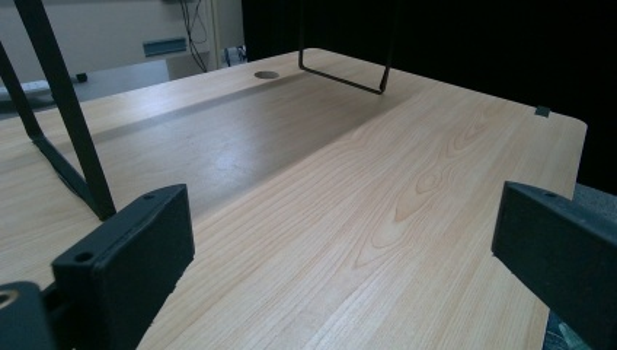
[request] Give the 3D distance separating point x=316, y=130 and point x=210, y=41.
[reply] Straight line: 1526 millimeters.
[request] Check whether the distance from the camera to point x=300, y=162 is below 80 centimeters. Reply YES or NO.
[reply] YES
